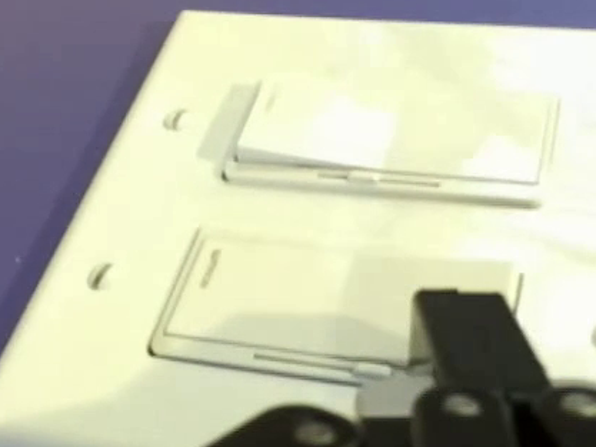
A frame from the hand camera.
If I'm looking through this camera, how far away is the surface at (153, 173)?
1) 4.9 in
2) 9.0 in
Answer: 2)
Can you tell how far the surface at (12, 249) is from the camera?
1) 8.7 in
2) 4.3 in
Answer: 1)
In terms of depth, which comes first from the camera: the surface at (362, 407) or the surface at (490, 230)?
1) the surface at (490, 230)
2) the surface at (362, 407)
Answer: 2)
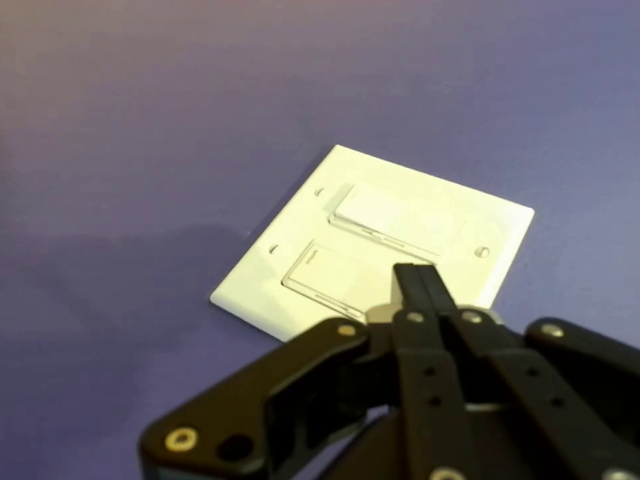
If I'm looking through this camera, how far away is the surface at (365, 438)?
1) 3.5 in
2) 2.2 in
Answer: 1)
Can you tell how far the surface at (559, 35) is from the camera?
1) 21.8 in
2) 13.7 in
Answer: 2)
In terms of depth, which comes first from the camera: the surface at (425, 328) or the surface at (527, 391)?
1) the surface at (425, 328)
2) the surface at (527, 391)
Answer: 2)
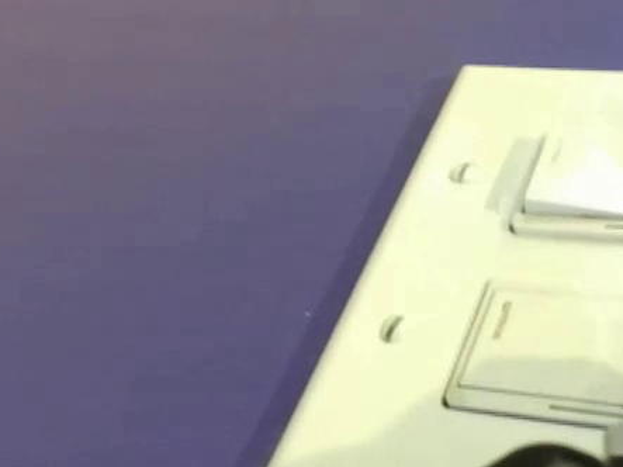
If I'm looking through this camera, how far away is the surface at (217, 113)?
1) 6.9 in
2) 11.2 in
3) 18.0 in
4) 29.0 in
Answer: 2)
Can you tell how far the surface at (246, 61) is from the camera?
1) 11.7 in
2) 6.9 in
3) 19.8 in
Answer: 1)
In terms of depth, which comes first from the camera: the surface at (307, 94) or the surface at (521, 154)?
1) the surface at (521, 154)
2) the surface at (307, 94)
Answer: 1)
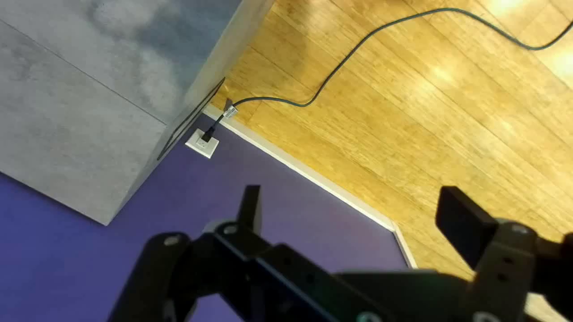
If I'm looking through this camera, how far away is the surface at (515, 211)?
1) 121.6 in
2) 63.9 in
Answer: 2)
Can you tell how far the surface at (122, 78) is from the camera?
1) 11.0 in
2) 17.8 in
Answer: 2)
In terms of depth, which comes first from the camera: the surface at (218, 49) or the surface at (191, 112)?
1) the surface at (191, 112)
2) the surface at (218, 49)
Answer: 2)
